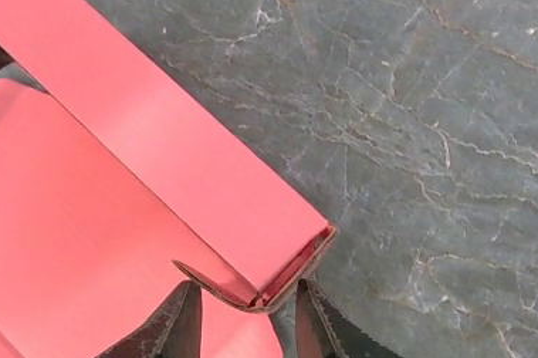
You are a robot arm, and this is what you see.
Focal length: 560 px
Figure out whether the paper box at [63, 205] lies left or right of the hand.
left
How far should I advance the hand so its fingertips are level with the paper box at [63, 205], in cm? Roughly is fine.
around 7 centimeters
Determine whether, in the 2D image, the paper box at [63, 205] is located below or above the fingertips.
above
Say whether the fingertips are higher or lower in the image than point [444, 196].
lower
